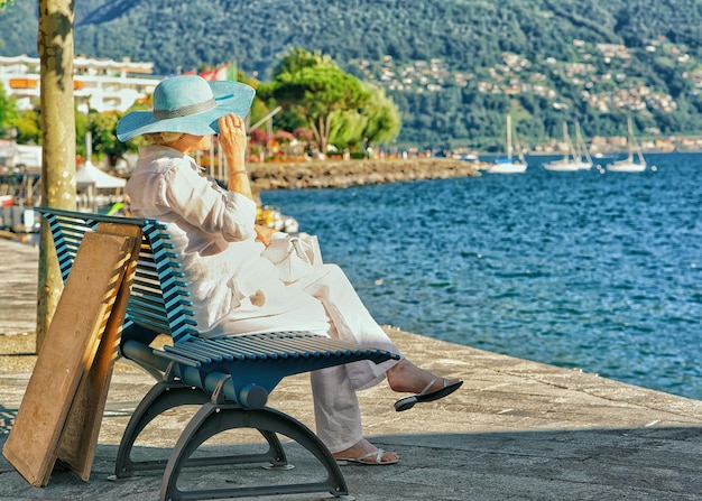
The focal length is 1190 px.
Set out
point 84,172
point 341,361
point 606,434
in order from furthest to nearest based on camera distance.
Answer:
1. point 84,172
2. point 606,434
3. point 341,361

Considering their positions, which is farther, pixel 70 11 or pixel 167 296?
pixel 70 11

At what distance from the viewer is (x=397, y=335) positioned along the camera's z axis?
8562 millimetres

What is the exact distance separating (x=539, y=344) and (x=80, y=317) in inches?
513

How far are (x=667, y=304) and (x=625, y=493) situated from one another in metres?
20.1

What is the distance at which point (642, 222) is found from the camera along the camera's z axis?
173ft

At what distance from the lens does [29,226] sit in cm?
2830

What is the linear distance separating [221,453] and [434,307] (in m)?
15.6

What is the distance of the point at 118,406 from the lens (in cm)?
555

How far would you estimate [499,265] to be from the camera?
31.5m

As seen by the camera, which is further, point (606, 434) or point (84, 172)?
point (84, 172)

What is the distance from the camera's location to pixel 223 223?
12.7 ft

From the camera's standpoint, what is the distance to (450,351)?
300 inches

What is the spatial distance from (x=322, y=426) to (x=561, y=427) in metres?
1.34

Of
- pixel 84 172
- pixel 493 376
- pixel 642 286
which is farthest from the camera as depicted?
pixel 84 172

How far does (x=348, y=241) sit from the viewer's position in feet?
134

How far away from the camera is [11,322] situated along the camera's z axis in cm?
877

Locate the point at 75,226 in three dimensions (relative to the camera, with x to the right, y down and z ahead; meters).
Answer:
(-1.06, -0.09, 4.57)

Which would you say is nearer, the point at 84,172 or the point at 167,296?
the point at 167,296

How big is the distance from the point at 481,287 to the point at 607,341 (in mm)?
7602

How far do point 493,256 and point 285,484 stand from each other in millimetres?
31242

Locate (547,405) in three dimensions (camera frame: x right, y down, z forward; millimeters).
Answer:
(945, 743, 5699)

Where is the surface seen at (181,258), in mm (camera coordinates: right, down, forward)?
(-566, 26, 3957)
